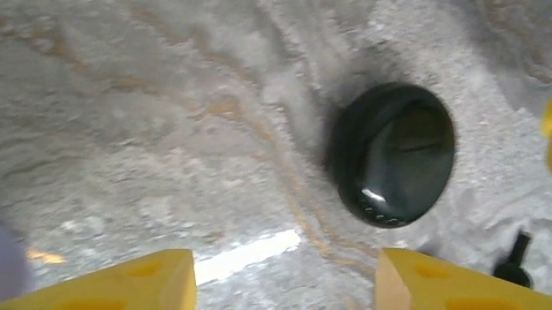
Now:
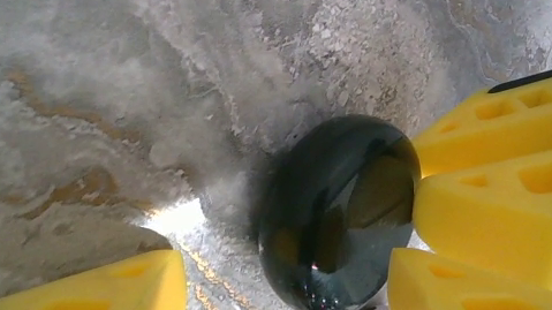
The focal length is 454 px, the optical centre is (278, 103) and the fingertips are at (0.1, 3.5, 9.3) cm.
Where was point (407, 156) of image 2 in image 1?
[443, 117]
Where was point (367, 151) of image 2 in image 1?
[406, 104]
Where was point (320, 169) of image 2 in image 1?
[369, 116]
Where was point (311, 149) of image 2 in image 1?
[363, 102]
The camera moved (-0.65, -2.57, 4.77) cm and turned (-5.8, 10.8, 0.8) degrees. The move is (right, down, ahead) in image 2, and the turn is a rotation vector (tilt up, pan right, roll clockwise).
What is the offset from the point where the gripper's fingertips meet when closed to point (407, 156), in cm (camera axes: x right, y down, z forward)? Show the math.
In image 1: (443, 117)
Lens distortion: small
Without the rotation = (443, 117) rotated by (5.8, -10.8, -0.8) degrees = (351, 70)
Shift in y = 70 − 156 = -86 px
Pixels from centre = 70 − 103 = -33 px
Depth = (focal length × move down − pixels from centre × move ahead) / shift = (454 × (-2.57) − (-33) × 4.77) / (-86) = (-1166.78 − (-157.41)) / (-86) = -1009.37 / (-86) = 11.7 cm
Right of the camera = (x − centre x) × depth / focal length = (407 − 278) × 11.7 / 454 = 3.3 cm
Down from the camera = (y − centre y) × depth / focal length = (156 − 103) × 11.7 / 454 = 1.4 cm
From the fingertips = (right, down, depth) − fingertips = (3.3, 1.4, 11.7) − (0.1, 3.5, 9.3) = (3.2, -2.1, 2.4) cm
Between the fingers? no
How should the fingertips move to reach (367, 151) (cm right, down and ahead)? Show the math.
In image 1: (406, 104)
Lens distortion: small
Without the rotation = (406, 104) rotated by (5.8, -10.8, -0.8) degrees = (317, 57)
Shift in y = 57 − 151 = -94 px
Pixels from centre = 57 − 103 = -46 px
Depth = (focal length × move down − pixels from centre × move ahead) / shift = (454 × (-2.57) − (-46) × 4.77) / (-94) = (-1166.78 − (-219.42)) / (-94) = -947.36 / (-94) = 10.1 cm
Right of the camera = (x − centre x) × depth / focal length = (367 − 278) × 10.1 / 454 = 2.0 cm
Down from the camera = (y − centre y) × depth / focal length = (151 − 103) × 10.1 / 454 = 1.1 cm
From the fingertips = (right, down, depth) − fingertips = (2.0, 1.1, 10.1) − (0.1, 3.5, 9.3) = (1.9, -2.4, 0.8) cm
Between the fingers? no
